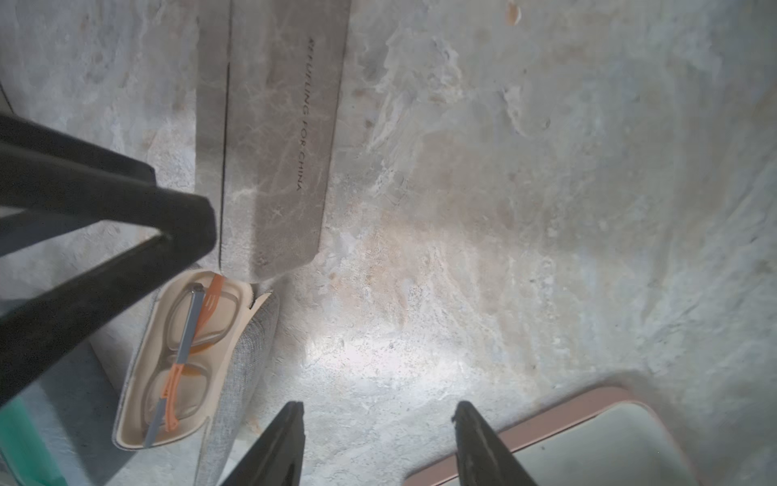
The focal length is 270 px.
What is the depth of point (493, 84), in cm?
14.6
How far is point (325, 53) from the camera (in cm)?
14.5
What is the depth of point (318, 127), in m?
0.15
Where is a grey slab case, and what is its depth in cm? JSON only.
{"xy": [263, 163], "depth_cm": 12.0}
